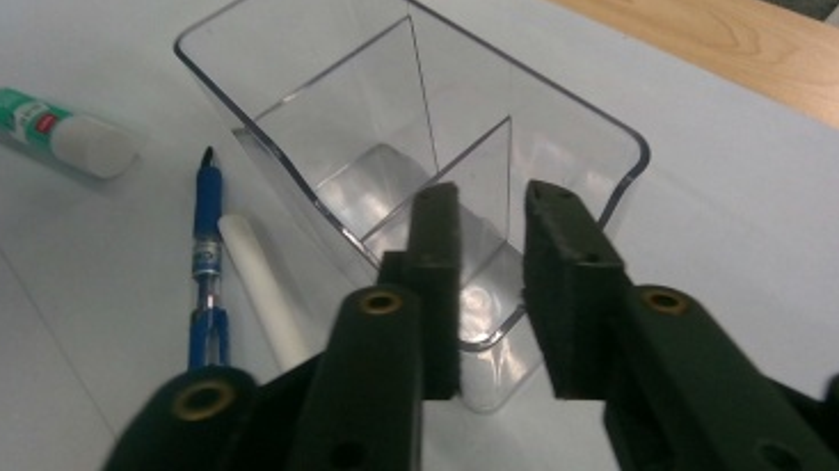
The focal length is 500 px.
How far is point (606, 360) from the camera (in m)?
0.077
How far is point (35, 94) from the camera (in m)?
0.294
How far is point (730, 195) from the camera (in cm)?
21.7
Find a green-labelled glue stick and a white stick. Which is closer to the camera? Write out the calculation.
Green-labelled glue stick: at (85, 142), depth ≈ 23.8 cm
White stick: at (264, 291), depth ≈ 20.1 cm
Comparison: 20.1 < 23.8
Closer to the camera: white stick
